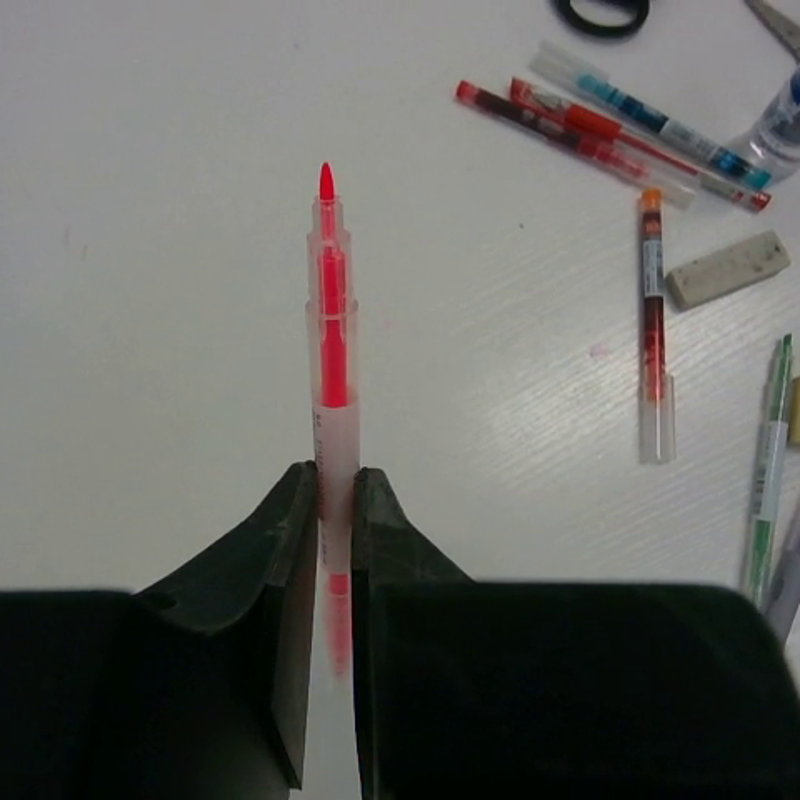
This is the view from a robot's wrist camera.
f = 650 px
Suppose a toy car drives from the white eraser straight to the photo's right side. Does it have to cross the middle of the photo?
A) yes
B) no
B

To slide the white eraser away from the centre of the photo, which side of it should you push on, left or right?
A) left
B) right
A

